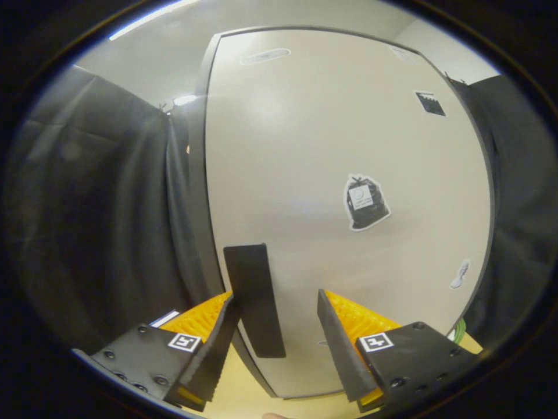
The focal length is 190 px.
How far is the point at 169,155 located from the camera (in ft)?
2.764

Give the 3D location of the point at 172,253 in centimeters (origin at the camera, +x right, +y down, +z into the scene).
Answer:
(-51.8, 23.7, 80.2)

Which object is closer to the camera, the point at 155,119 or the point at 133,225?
the point at 133,225

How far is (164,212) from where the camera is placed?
80.6 cm

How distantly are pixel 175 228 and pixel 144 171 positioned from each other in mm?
362

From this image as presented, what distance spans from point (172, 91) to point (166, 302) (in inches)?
56.72

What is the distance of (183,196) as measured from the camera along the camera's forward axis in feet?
2.577

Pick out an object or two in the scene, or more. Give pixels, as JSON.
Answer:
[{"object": "shoe cabinet door", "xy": [340, 145]}, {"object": "dark strip", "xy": [196, 192]}]

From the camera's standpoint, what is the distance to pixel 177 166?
0.807m

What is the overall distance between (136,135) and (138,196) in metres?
0.370

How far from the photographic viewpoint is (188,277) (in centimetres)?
79.4

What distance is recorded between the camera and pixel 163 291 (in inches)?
27.29

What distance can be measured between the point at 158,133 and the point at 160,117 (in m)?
0.142

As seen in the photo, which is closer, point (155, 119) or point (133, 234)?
point (133, 234)

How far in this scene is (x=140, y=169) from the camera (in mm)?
724

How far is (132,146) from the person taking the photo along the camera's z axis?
67.1cm

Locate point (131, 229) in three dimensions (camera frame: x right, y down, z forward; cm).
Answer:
(-63.9, 8.9, 63.6)
